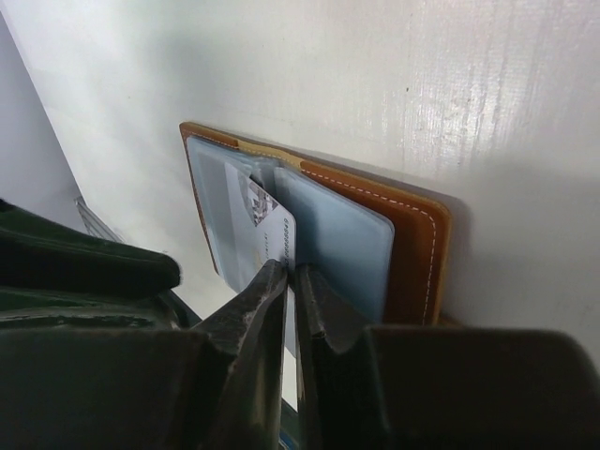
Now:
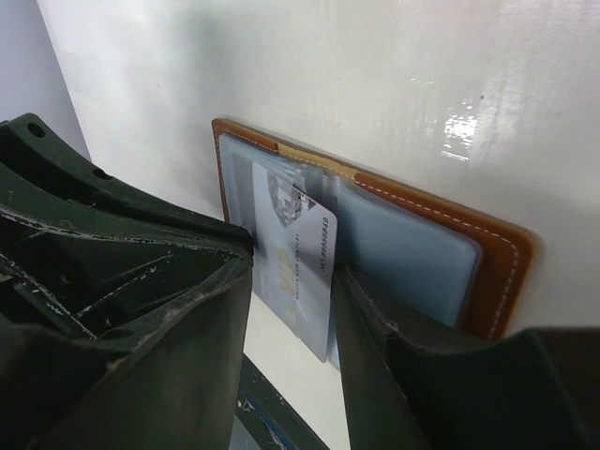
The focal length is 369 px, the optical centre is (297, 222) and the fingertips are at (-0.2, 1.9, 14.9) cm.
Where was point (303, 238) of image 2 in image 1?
[270, 237]
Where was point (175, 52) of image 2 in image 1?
[145, 67]
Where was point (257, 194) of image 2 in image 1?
[231, 194]
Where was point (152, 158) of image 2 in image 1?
[128, 168]
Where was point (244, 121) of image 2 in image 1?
[208, 123]
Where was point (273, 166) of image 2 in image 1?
[235, 162]
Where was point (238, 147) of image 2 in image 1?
[204, 148]
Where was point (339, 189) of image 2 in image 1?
[289, 179]
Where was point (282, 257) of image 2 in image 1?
[255, 255]
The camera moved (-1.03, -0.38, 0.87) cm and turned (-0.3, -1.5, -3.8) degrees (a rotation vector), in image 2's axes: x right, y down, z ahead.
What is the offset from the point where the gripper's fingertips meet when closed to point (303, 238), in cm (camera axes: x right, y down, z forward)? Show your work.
In image 1: (270, 237)
Lens distortion: small
With the camera's turn undone = (270, 237) rotated by (0.3, 1.5, 3.8) degrees = (279, 234)
Disparity in x = 279 - 303 = -24 px
Pixels from centre = 279 - 297 = -18 px
Depth = (focal length × move right - pixels from centre × move ahead) / disparity = (369 × (-1.03) - (-18) × 0.87) / (-24) = (-380.07 - (-15.66)) / (-24) = -364.41 / (-24) = 15.2 cm
Right of the camera = (x - centre x) × depth / focal length = (303 - 297) × 15.2 / 369 = 0.2 cm
Down from the camera = (y - centre y) × depth / focal length = (238 - 222) × 15.2 / 369 = 0.7 cm
From the fingertips = (right, down, depth) - fingertips = (0.2, 0.7, 15.2) - (-0.2, 1.9, 14.9) = (0.4, -1.2, 0.3) cm
Between the fingers? maybe
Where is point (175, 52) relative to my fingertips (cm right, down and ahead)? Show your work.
In image 1: (145, 67)
Lens distortion: small
With the camera's turn undone = (145, 67) rotated by (0.3, 1.5, 3.8) degrees = (166, 57)
Disparity in x = 166 - 175 = -9 px, too small to triangulate
Depth by eye ≈ 20.9 cm
Right of the camera = (x - centre x) × depth / focal length = (175 - 297) × 20.9 / 369 = -6.9 cm
Down from the camera = (y - centre y) × depth / focal length = (52 - 222) × 20.9 / 369 = -9.6 cm
From the fingertips = (right, down, depth) - fingertips = (-6.9, -9.6, 20.9) - (-0.2, 1.9, 14.9) = (-6.7, -11.5, 6.0) cm
Between the fingers? no
